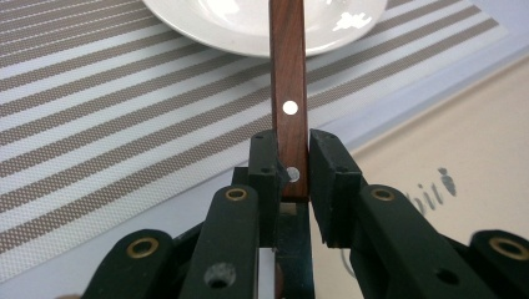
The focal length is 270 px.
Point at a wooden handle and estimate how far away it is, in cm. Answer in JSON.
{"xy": [287, 21], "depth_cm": 11.0}
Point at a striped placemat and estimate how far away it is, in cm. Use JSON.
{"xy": [135, 107], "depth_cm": 19.1}
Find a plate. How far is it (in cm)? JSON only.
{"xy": [202, 23], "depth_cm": 19.8}
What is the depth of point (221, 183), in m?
0.172
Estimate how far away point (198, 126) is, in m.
0.189
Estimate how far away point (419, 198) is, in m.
0.177
